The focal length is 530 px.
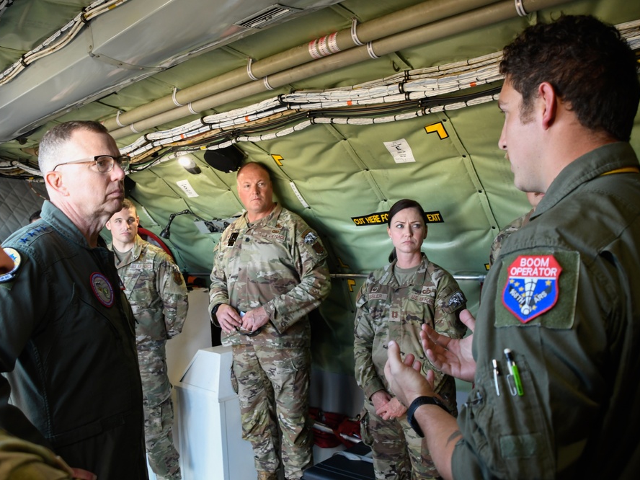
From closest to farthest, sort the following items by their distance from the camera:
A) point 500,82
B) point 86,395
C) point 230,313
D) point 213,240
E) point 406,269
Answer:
point 86,395
point 500,82
point 406,269
point 230,313
point 213,240

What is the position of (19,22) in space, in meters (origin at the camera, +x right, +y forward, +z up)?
(-1.40, 2.45, 1.01)

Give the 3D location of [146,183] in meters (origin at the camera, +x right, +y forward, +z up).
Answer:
(-1.65, 5.00, 0.54)

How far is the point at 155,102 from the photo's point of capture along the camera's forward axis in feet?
11.6

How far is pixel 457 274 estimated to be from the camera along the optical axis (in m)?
3.68

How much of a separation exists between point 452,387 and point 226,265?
76.1 inches

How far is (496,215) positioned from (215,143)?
206cm

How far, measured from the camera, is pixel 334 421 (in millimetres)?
4337

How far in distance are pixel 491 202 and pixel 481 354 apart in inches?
91.3

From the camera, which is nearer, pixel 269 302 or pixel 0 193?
pixel 269 302

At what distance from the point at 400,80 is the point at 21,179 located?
14.3ft

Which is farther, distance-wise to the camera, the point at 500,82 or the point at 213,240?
the point at 213,240

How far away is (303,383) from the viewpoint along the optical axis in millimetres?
3761

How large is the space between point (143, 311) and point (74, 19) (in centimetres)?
226

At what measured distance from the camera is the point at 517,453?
93cm

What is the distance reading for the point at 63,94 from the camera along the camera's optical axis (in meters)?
2.88

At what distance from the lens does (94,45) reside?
2.41 metres

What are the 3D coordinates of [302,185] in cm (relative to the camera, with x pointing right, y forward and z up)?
(-14, 402, 41)

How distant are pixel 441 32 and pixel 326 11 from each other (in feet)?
1.75

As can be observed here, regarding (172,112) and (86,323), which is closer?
(86,323)

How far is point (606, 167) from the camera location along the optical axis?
110 centimetres

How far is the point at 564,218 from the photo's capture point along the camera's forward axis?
1030mm

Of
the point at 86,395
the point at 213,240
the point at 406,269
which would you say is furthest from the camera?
the point at 213,240
